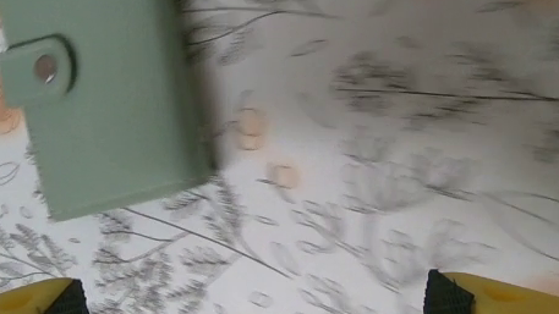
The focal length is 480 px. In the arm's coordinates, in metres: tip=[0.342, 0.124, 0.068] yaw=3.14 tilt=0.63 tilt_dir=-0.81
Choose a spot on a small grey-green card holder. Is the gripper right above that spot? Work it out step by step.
Small grey-green card holder: pixel (93, 66)
Where the gripper would land: (337, 234)
Error right in the image ≈ -0.079 m
Error up in the image ≈ 0.054 m
Image right, in the arm's axes = (cos(yaw), sin(yaw)) = (cos(3.14), sin(3.14)) = (-1.000, 0.002)
Image up, in the arm's axes = (-sin(yaw), cos(yaw)) = (-0.002, -1.000)
Move = error right * image right + error up * image up = -0.079 * (-1.000, 0.002) + 0.054 * (-0.002, -1.000) = (0.079, -0.054) m
Target = tip + move = (0.342, 0.124) + (0.079, -0.054) = (0.421, 0.070) m
Length of the move = sqrt(0.079^2 + (-0.054)^2) = 0.096 m
Lined up (within 0.02 m)? 0.096 >= 0.02, so no
